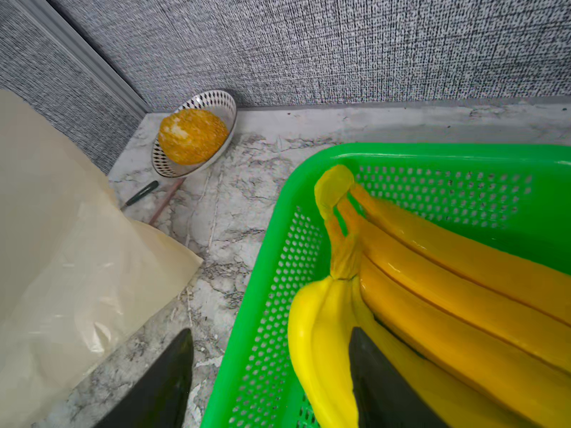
Can you tell how far the spot at column 175, row 390 is from the camera? Report lengths in centimetres.

Approximately 7.6 centimetres

Can you tell how far the spot at column 70, row 82 is from the camera? Report lengths in centimetres.

Approximately 52.0 centimetres

Can you tell how far the spot at column 336, row 333 is from the camera? Report lengths in centimetres.

Approximately 18.3 centimetres

Can you tell how far the spot at column 282, row 202 is from the camera? Report lengths in centimetres.

Approximately 24.2 centimetres

Can you tell how far the spot at column 357, row 348 is from the camera? Report lengths in centimetres.

Approximately 8.9 centimetres

Can you tell how far the spot at column 129, row 342 is from the camera? Report lengths in centimetres.

Approximately 35.9 centimetres

Tell me how far into the scene the spot at column 96, row 36 sits, measured from the camera. Report lengths in centimetres.

Approximately 50.8 centimetres

